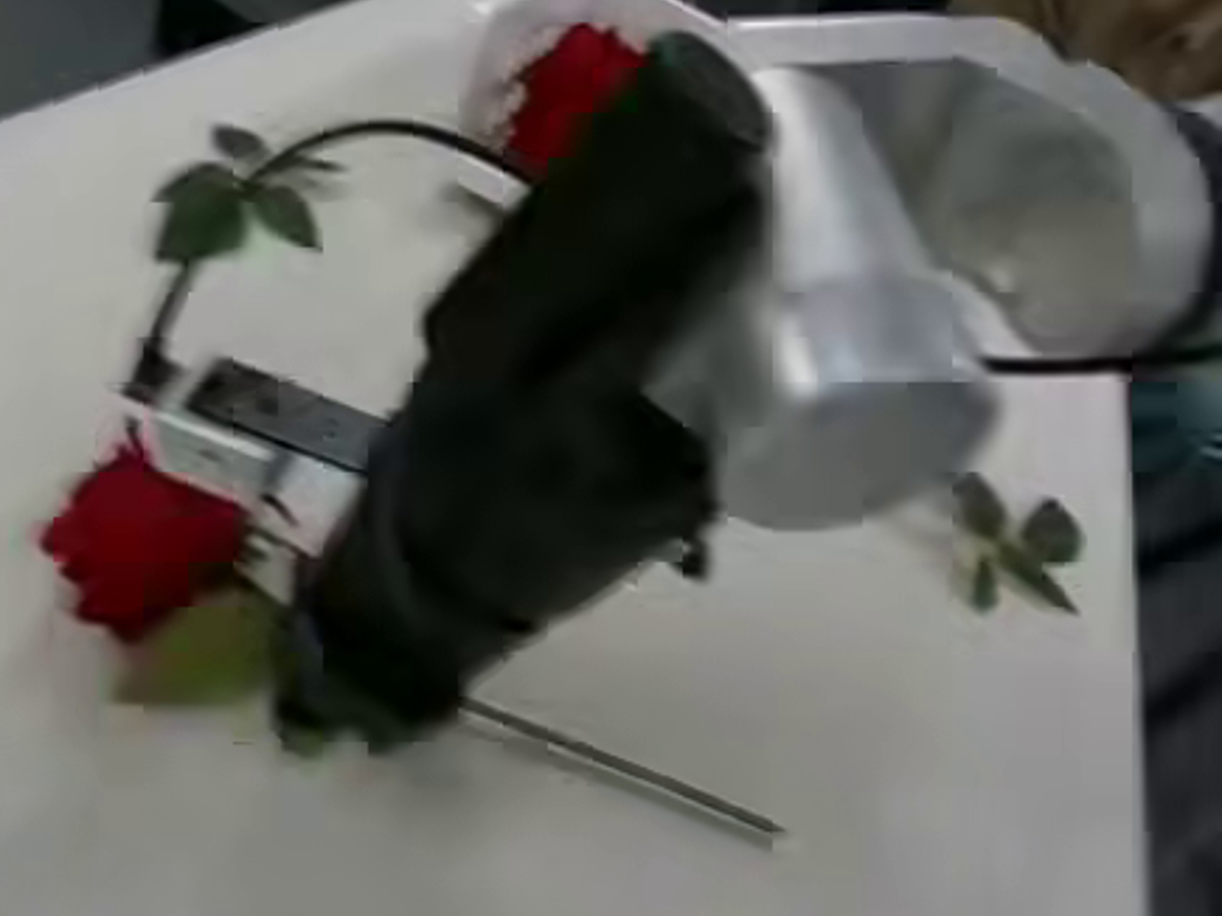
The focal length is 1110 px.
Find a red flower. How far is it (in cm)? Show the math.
Pixel: (127, 543)
Edge pixels: (70, 496), (199, 591)
Apparent size = sqrt((199 - 70)**2 + (591 - 496)**2) = 160 px
Actual size ~ 5.9 cm
Distance = focal length * actual size / apparent size = 1110 * 5.9 / 160 = 40.9 cm
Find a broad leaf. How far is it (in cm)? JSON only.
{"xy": [282, 212], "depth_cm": 65.9}
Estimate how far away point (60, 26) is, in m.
2.313
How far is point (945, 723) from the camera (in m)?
0.551
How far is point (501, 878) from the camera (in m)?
0.404
